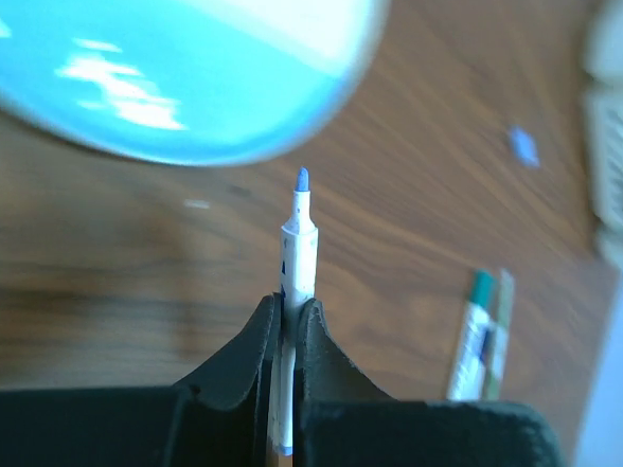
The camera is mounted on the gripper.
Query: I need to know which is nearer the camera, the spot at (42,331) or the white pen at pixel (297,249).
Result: white pen at pixel (297,249)
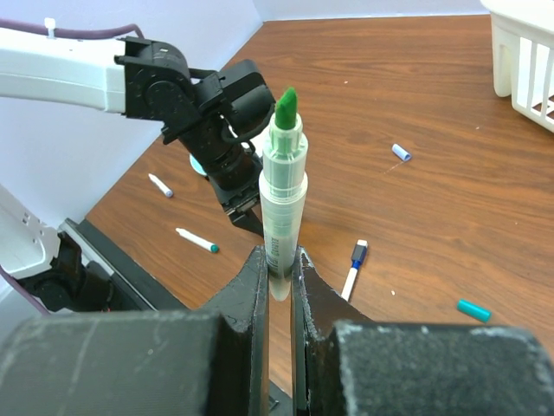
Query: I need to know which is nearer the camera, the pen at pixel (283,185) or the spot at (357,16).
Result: pen at pixel (283,185)
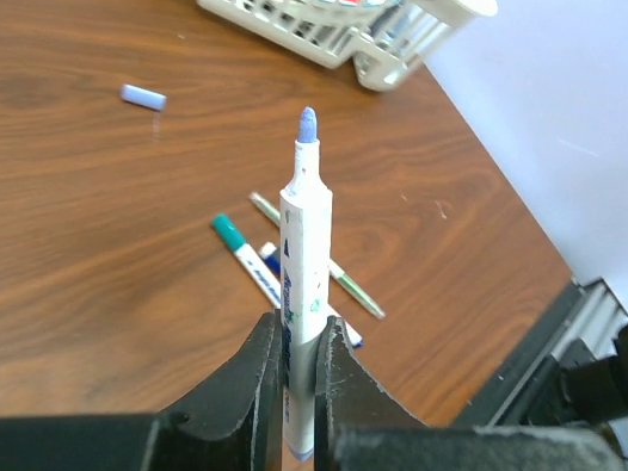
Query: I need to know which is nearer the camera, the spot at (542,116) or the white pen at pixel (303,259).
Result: white pen at pixel (303,259)
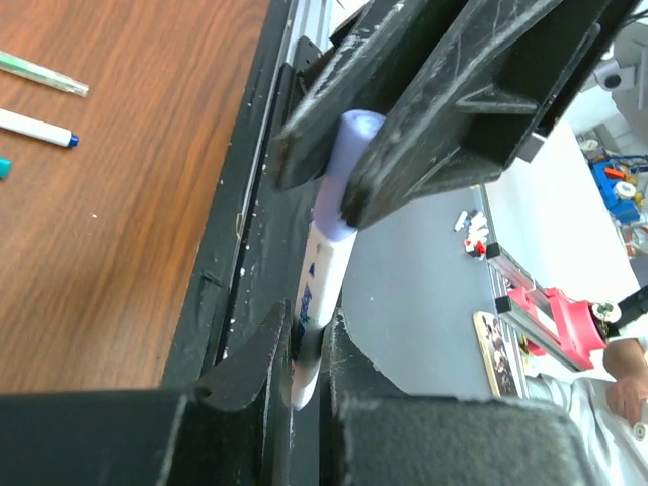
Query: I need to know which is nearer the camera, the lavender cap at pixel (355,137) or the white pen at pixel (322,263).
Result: lavender cap
